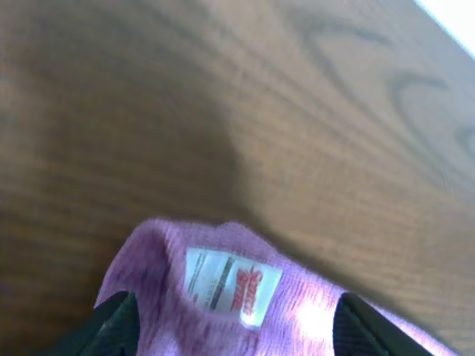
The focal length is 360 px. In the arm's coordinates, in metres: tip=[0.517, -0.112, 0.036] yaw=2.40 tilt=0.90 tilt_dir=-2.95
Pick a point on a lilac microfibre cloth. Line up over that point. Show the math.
Lilac microfibre cloth: pixel (199, 346)
Spot straight below the gripper: (196, 304)
Offset right in the picture ≈ 0.004 m
Offset up in the picture ≈ -0.013 m
Picture right, in the arm's axes = (cos(yaw), sin(yaw)) = (cos(2.40), sin(2.40)) = (-0.737, 0.675)
Picture up, in the arm's axes = (-sin(yaw), cos(yaw)) = (-0.675, -0.737)
Move = offset right * picture right + offset up * picture up = 0.004 * (-0.737, 0.675) + (-0.013) * (-0.675, -0.737) = (0.006, 0.012) m
Goal = tip + move = (0.517, -0.112) + (0.006, 0.012) = (0.523, -0.100) m
Length of the move = sqrt(0.006^2 + 0.012^2) = 0.013 m
Already lined up (within 0.02 m)? 0.013 < 0.02, so yes
